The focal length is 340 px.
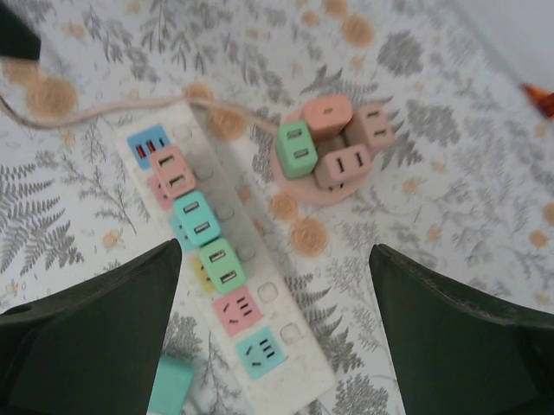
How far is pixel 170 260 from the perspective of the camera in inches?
5.33

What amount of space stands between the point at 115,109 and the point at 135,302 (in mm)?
297

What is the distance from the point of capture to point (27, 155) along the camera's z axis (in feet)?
1.060

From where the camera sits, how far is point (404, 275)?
4.23 inches

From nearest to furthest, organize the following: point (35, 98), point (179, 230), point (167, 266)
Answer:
point (167, 266) < point (179, 230) < point (35, 98)

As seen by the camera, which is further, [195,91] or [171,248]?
[195,91]

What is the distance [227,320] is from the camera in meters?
0.297

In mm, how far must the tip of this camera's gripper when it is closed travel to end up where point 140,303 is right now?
61

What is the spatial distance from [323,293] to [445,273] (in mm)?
139

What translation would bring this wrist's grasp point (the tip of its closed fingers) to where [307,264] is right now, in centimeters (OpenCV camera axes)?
(3.1, 4.1, 19.8)

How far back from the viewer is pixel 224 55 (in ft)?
1.216

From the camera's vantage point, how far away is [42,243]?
0.312m

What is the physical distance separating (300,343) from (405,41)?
36.6cm

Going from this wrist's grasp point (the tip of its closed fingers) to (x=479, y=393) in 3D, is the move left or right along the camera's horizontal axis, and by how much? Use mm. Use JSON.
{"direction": "right", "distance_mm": 43}

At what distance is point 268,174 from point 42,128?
0.226 m

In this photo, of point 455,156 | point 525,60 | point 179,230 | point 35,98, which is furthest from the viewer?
point 525,60

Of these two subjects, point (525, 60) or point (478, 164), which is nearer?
point (478, 164)

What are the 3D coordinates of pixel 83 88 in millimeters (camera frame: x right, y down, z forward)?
(-198, -119, 342)

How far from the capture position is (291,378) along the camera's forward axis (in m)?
0.298

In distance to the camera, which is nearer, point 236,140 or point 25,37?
point 25,37

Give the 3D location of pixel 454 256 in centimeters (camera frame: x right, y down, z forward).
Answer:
(19.4, 5.5, 37.4)

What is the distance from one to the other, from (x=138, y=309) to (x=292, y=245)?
9.82 inches

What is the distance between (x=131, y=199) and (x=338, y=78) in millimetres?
260

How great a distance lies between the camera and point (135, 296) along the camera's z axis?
4.04 inches

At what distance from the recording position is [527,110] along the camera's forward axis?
0.422 m

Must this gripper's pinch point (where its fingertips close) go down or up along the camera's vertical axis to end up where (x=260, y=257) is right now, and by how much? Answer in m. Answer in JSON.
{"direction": "down", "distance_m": 0.028}

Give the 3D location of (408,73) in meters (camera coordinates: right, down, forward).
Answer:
(0.154, -0.159, 0.403)
